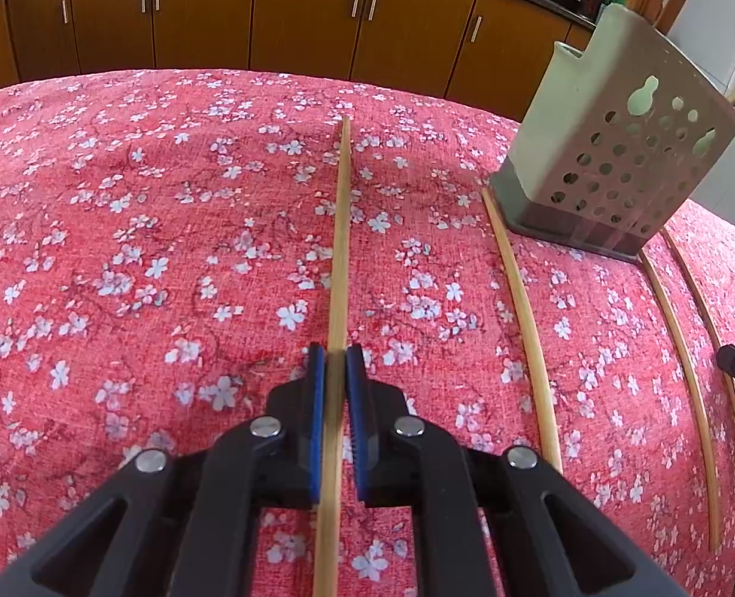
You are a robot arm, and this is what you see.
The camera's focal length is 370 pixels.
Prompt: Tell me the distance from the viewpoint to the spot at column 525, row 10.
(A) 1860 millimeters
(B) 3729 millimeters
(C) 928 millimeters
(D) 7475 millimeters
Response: C

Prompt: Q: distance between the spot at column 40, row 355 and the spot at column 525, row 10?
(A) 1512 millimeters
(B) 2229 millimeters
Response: A

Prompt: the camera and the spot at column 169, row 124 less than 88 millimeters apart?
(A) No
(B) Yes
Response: A

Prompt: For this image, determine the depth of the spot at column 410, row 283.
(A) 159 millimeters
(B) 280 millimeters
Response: A

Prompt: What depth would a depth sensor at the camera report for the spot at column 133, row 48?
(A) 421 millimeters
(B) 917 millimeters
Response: B

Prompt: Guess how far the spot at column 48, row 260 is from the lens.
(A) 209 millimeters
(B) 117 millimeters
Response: B

